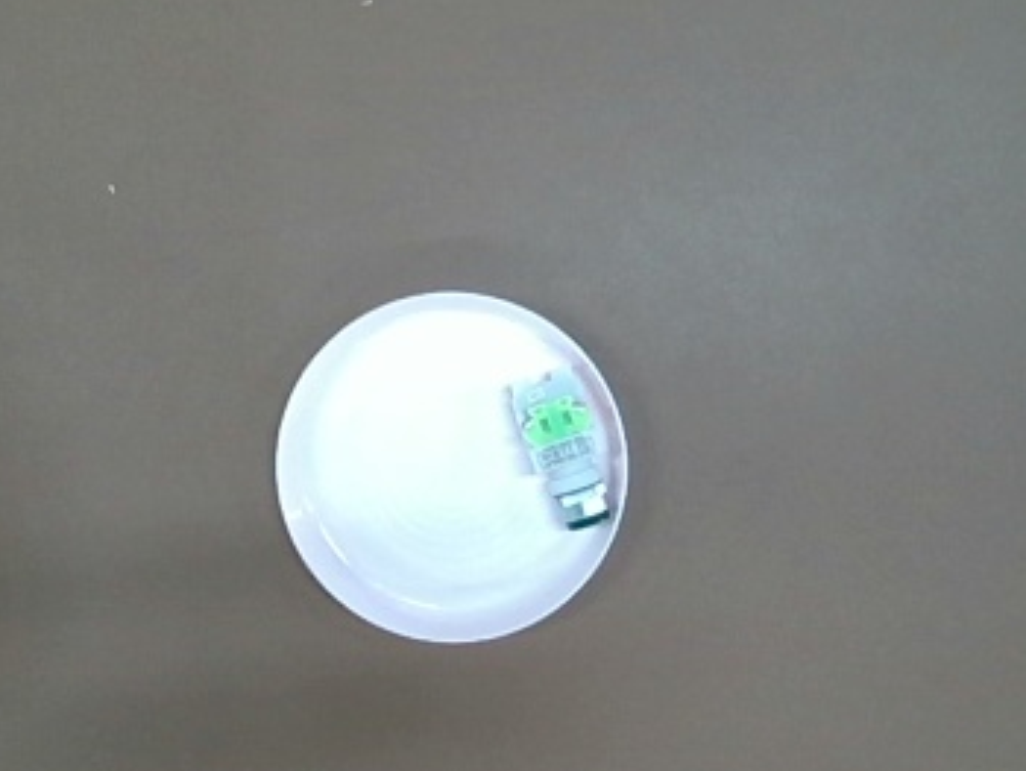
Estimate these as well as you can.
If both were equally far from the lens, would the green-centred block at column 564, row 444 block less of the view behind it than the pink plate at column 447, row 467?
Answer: Yes
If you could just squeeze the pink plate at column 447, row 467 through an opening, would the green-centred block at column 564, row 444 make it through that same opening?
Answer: Yes
